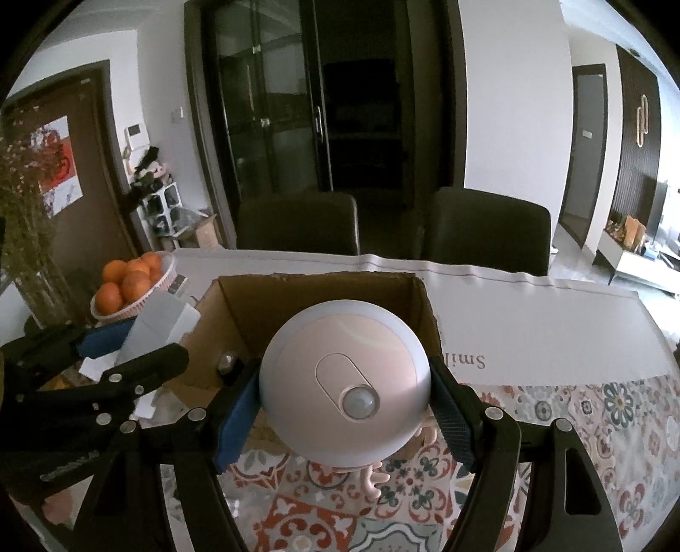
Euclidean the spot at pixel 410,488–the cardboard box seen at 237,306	296 millimetres.
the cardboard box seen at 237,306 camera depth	309 millimetres.
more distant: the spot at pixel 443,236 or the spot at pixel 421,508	The spot at pixel 443,236.
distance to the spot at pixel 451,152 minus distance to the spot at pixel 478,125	181 millimetres.
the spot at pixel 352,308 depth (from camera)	104 millimetres.
